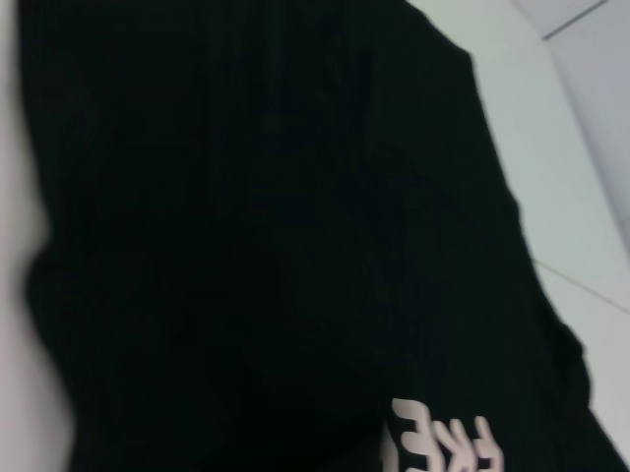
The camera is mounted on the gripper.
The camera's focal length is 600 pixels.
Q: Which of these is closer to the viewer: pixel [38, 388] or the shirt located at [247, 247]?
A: pixel [38, 388]
